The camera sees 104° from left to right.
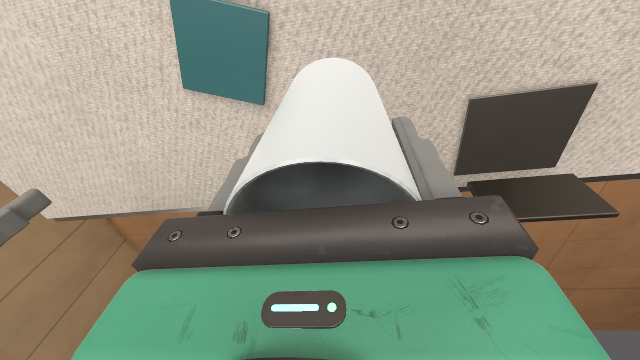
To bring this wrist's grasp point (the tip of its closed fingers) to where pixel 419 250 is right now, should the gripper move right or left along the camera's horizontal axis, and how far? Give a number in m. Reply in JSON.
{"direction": "right", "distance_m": 0.018}

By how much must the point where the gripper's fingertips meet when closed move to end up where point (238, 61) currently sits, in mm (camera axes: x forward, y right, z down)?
(202, -126, -146)

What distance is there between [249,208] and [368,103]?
0.073 metres

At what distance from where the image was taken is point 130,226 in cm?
207.5

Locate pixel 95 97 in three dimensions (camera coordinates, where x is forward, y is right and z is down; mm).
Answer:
(423, -380, -140)

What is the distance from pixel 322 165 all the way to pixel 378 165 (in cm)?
11.8

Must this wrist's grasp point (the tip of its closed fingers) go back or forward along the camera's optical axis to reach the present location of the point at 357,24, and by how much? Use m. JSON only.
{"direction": "forward", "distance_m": 0.171}

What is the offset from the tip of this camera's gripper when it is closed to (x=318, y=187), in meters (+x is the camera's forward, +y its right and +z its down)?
(0.008, -0.009, 0.032)

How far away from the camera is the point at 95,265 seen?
1.914m

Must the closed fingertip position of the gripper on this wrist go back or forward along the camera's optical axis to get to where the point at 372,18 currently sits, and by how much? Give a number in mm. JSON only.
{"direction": "forward", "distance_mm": 165}

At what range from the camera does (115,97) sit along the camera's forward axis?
420 millimetres

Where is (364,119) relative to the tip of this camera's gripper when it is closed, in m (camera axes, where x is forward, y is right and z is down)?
(-0.065, 0.010, 0.003)

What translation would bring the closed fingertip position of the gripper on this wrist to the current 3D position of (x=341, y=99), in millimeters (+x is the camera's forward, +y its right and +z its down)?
(-54, 2, -8)

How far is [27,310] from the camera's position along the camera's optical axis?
151.1cm

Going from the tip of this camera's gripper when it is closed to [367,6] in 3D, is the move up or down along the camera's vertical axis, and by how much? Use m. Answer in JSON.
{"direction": "up", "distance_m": 0.195}

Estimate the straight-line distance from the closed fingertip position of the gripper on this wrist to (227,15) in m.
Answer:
0.284

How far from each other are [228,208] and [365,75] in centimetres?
12.5

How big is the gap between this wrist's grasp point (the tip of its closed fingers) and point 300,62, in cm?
25.4

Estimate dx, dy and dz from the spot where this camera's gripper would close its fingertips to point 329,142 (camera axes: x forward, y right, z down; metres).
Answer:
(-0.085, -0.005, 0.015)

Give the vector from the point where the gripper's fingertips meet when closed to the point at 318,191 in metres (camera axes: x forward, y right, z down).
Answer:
(0.005, -0.009, 0.034)
